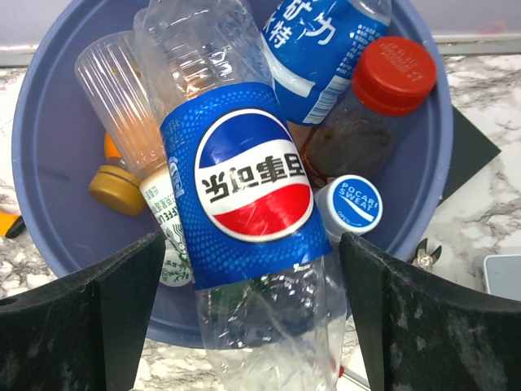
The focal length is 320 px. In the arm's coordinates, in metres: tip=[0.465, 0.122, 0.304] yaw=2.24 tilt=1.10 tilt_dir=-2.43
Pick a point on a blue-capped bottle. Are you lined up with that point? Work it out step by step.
Blue-capped bottle: at (315, 40)
Spot straight below the gripper: (250, 239)
Gap right in the picture ≈ 0.034 m
Gap up in the picture ≈ 0.099 m
Picture right, in the arm's axes = (cos(yaw), sin(yaw)) = (cos(2.24), sin(2.24)) = (-0.620, 0.784)
Picture up, in the arm's axes = (-sin(yaw), cos(yaw)) = (-0.784, -0.620)
Move = gap right × picture right + gap up × picture up = 0.034 × (-0.620, 0.784) + 0.099 × (-0.784, -0.620) = (-0.099, -0.035) m
Goal = tip + move = (0.465, 0.122) + (-0.099, -0.035) = (0.366, 0.087) m
Distance to move = √((-0.099)² + (-0.035)²) = 0.105 m
Lined up (within 0.02 m)? 0.105 ≥ 0.02, so no
